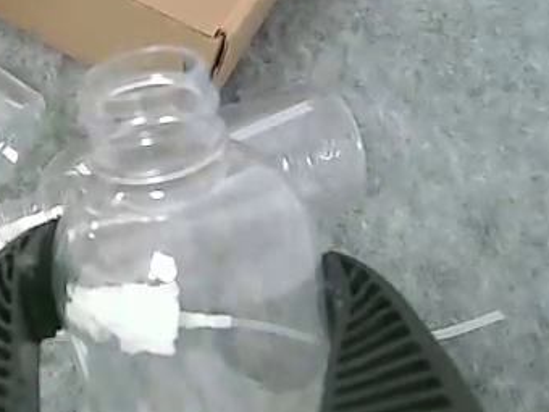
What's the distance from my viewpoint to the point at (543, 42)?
The camera is 303 mm from the point at (543, 42).
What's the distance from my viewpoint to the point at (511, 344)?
The camera is 250 mm from the point at (511, 344).
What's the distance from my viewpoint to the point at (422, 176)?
The camera is 267 mm from the point at (422, 176).
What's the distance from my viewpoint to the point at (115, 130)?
The camera is 129 mm from the point at (115, 130).
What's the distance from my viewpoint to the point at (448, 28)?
The camera is 295 mm from the point at (448, 28).
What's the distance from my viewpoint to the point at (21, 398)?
The camera is 99 mm from the point at (21, 398).
